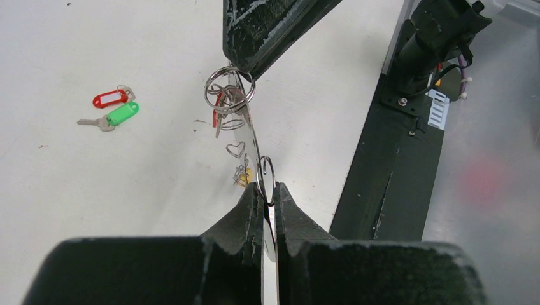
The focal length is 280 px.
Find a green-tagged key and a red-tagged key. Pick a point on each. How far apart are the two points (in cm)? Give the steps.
Green-tagged key: pixel (128, 110), depth ~ 40.4 cm
Red-tagged key: pixel (113, 98), depth ~ 40.6 cm
Offset across the image ~ 3.0 cm
Depth offset = 40.6 - 40.4 = 0.2 cm
Total distance = sqrt(offset across the image**2 + depth offset**2) = sqrt(3.0**2 + 0.2**2) = 3.0 cm
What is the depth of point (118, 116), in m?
0.397
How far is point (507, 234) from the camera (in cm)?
40.7
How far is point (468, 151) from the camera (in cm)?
44.7
